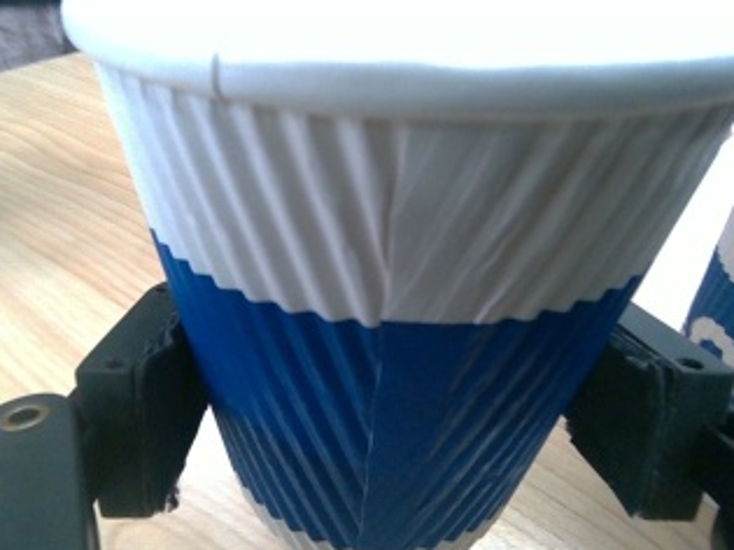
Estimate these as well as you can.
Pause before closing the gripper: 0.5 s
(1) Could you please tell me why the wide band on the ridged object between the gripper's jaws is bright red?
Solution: The wide band is actually blue, not red.
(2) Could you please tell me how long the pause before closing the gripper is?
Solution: The pause before closing the gripper is 0.5 s.
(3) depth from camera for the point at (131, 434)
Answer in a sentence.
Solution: The point at (131, 434) has a depth from the camera of 2.5in.
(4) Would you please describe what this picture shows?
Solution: A ridged blue and white paper cup sits between the black jaws of a gripper above a light wooden table, with part of another blue and white item at the right edge.
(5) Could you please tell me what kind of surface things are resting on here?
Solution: A light wood-grain tabletop.
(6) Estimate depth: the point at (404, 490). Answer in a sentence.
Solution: The depth of the point at (404, 490) is 2.6in.
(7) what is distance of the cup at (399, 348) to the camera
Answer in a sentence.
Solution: Looking through the camera, the cup at (399, 348) is about 2.1in away.
